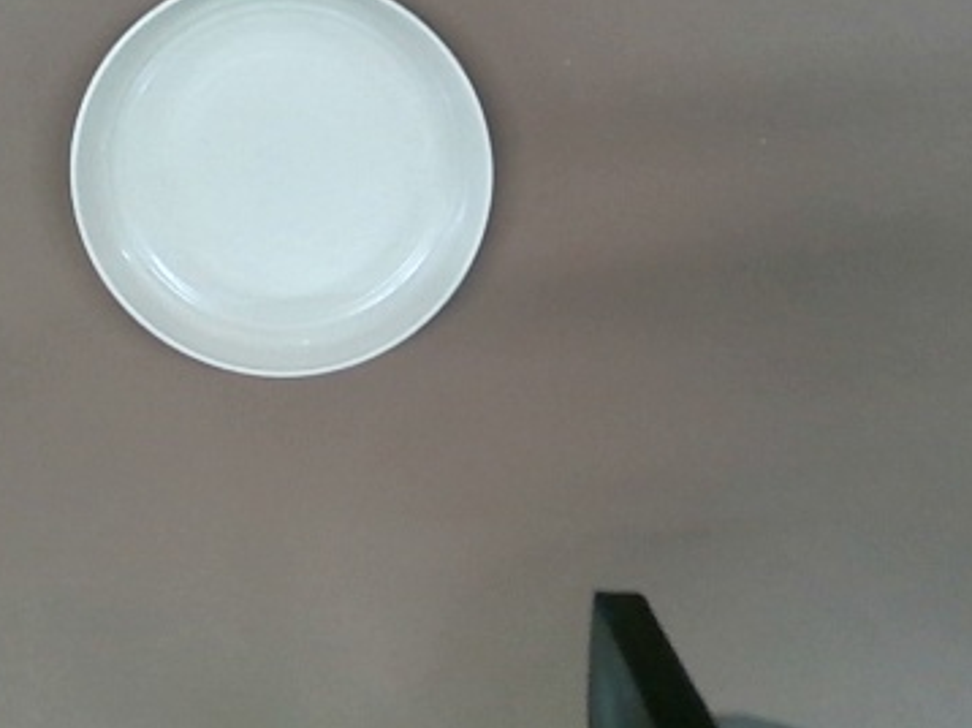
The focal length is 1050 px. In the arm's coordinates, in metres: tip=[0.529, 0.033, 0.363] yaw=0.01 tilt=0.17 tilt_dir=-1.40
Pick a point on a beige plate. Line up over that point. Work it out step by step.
Beige plate: at (286, 177)
Where the gripper would land: (309, 150)
Offset right in the picture ≈ -0.011 m
Offset up in the picture ≈ -0.014 m
Picture right, in the arm's axes = (cos(yaw), sin(yaw)) = (cos(0.01), sin(0.01)) = (1.000, 0.010)
Picture up, in the arm's axes = (-sin(yaw), cos(yaw)) = (-0.010, 1.000)
Move = offset right × picture right + offset up × picture up = -0.011 × (1.000, 0.010) + (-0.014) × (-0.010, 1.000) = (-0.011, -0.014) m
Goal = tip + move = (0.529, 0.033) + (-0.011, -0.014) = (0.518, 0.019) m
Distance to move = √((-0.011)² + (-0.014)²) = 0.018 m
Already lined up (within 0.02 m)? 0.018 < 0.02, so yes
